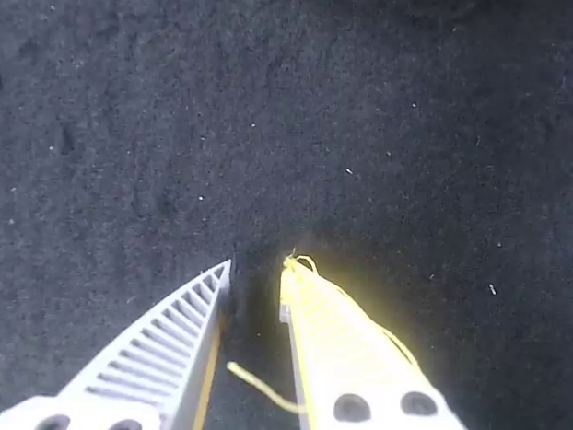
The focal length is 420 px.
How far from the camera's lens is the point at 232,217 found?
0.137 metres

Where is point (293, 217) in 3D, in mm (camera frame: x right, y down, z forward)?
(2, 1, 137)

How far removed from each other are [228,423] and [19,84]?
5.14 inches

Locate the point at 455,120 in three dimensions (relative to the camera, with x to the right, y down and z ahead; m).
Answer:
(0.056, -0.031, 0.139)

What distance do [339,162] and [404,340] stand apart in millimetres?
61

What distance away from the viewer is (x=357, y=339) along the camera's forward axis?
9.3 centimetres

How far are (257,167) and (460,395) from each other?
98mm

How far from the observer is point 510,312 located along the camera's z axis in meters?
0.137

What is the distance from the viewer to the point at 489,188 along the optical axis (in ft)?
0.454

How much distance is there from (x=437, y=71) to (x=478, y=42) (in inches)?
0.67

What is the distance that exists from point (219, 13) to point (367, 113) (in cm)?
6.0

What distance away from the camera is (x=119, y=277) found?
5.33 inches

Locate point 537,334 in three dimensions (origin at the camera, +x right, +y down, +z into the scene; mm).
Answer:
(81, 38, 136)

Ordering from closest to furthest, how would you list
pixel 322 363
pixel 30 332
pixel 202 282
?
pixel 322 363, pixel 202 282, pixel 30 332

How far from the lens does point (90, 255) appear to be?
0.445 feet

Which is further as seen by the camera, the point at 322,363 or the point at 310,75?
the point at 310,75

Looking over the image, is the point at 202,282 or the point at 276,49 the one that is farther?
the point at 276,49

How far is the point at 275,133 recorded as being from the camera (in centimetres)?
13.8

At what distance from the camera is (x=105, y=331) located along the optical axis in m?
0.135

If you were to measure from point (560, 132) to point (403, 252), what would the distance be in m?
0.066

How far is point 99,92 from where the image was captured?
0.138 m

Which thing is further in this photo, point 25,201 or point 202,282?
point 25,201

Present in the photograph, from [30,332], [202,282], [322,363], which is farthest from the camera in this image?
[30,332]
